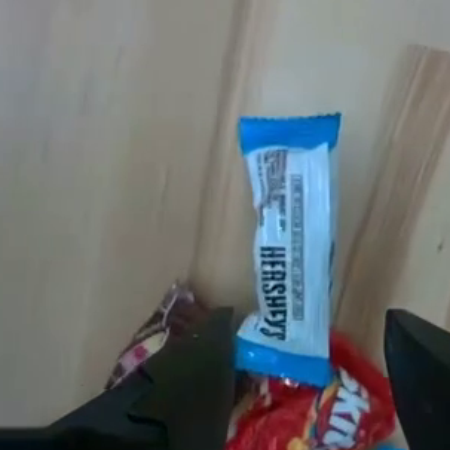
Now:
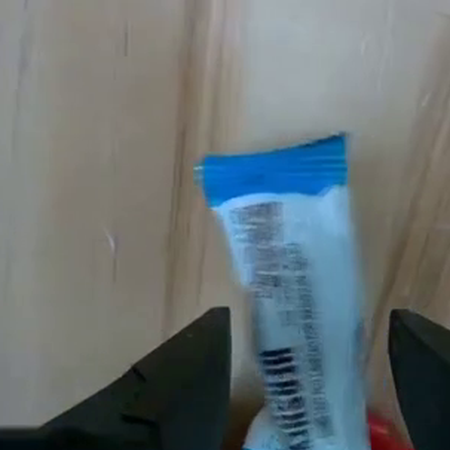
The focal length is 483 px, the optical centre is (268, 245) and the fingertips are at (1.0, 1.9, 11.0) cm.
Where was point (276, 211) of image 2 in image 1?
[285, 155]
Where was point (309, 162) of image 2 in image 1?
[312, 128]
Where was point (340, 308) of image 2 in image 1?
[322, 226]
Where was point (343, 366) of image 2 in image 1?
[319, 268]
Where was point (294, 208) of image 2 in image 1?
[298, 155]
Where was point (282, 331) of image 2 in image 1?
[279, 233]
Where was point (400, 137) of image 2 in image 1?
[372, 120]
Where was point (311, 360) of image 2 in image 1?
[296, 258]
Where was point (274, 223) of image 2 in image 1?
[283, 161]
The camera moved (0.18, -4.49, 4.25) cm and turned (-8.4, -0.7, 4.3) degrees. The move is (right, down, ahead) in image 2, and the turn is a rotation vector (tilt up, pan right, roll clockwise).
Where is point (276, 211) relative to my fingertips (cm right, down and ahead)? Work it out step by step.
Same point in image 1: (285, 155)
Lens distortion: small
Corrected for the turn = (285, 155) rotated by (8.4, 0.7, -4.3) degrees = (282, 78)
Shift in y = 78 − 211 = -133 px
Pixels from centre = 78 − 245 = -167 px
Depth = (focal length × move down − pixels from centre × move ahead) / shift = (483 × (-4.49) − (-167) × 4.25) / (-133) = (-2168.67 − (-709.75)) / (-133) = -1458.92 / (-133) = 11.0 cm
Right of the camera = (x − centre x) × depth / focal length = (276 − 268) × 11.0 / 483 = 0.2 cm
Down from the camera = (y − centre y) × depth / focal length = (211 − 245) × 11.0 / 483 = -0.8 cm
From the fingertips = (right, down, depth) − fingertips = (0.2, -0.8, 11.0) − (1.0, 1.9, 11.0) = (-0.8, -2.7, 0.0) cm
Is that point where the fingertips would close? no
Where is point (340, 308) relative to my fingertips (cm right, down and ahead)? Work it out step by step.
Same point in image 1: (322, 226)
Lens distortion: small
Corrected for the turn = (322, 226) rotated by (8.4, 0.7, -4.3) degrees = (325, 150)
Shift in y = 150 − 308 = -158 px
Pixels from centre = 150 − 245 = -95 px
Depth = (focal length × move down − pixels from centre × move ahead) / shift = (483 × (-4.49) − (-95) × 4.25) / (-158) = (-2168.67 − (-403.75)) / (-158) = -1764.92 / (-158) = 11.2 cm
Right of the camera = (x − centre x) × depth / focal length = (340 − 268) × 11.2 / 483 = 1.7 cm
Down from the camera = (y − centre y) × depth / focal length = (308 − 245) × 11.2 / 483 = 1.5 cm
From the fingertips = (right, down, depth) − fingertips = (1.7, 1.5, 11.2) − (1.0, 1.9, 11.0) = (0.7, -0.4, 0.2) cm
Is that point where the fingertips would close? yes
